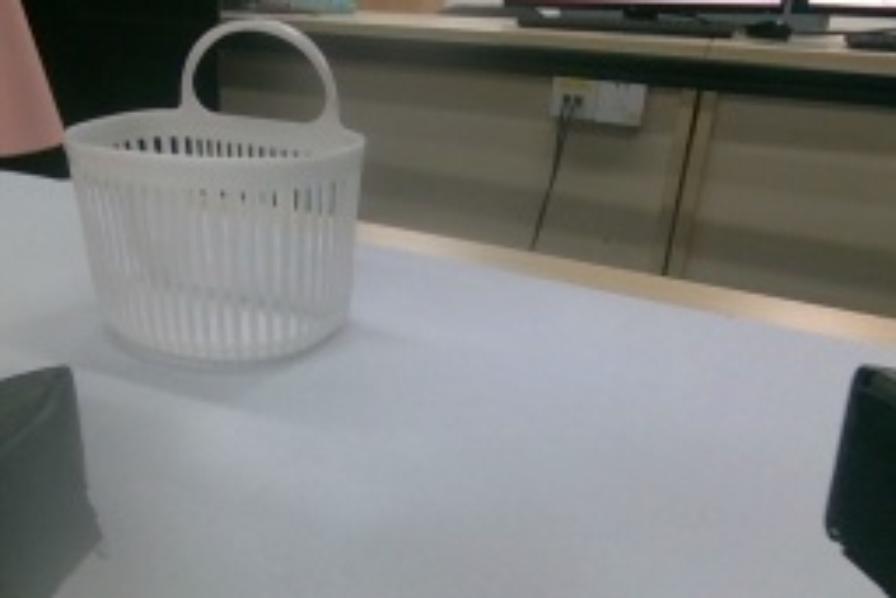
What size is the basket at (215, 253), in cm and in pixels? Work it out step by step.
True span ≈ 12.9 cm
Opposite edges: (80, 226), (358, 169)
Span in pixels = √((358 − 80)² + (226 − 169)²) = 284 px
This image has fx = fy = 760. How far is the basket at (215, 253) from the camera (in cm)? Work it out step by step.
Depth = focal length × true span ÷ span in pixels = 760 × 12.9 ÷ 284 = 34.5 cm
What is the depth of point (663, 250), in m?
1.497
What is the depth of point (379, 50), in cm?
157.6
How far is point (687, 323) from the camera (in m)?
0.395
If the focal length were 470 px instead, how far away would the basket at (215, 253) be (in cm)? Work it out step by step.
Depth = focal length × true span ÷ span in pixels = 470 × 12.9 ÷ 284 = 21.3 cm
